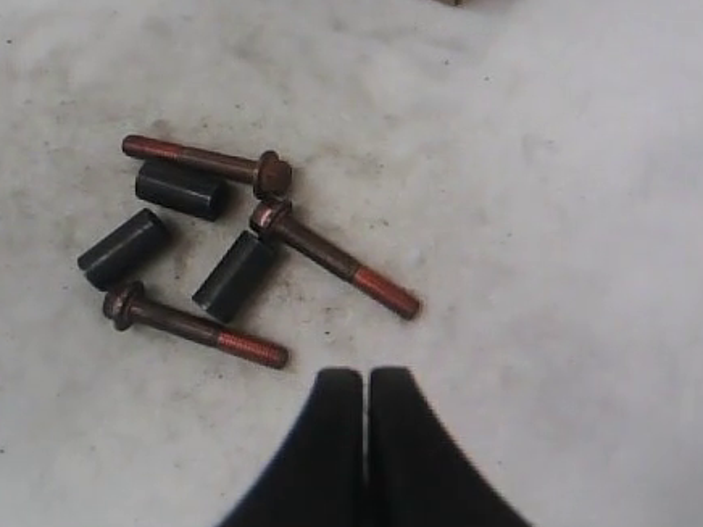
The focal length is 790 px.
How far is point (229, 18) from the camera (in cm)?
34.6
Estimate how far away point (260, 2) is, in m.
0.35
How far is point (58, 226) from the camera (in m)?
0.33
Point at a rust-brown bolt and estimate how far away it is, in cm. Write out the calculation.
Location: (271, 221)
Edges: (257, 209), (419, 302)
Span in pixels = sqrt((419 - 257)^2 + (302 - 209)^2) = 187 px
Physical span: about 7.2 cm
Depth = focal length * physical span / span in pixels = 790 * 7.2 / 187 = 30.4 cm
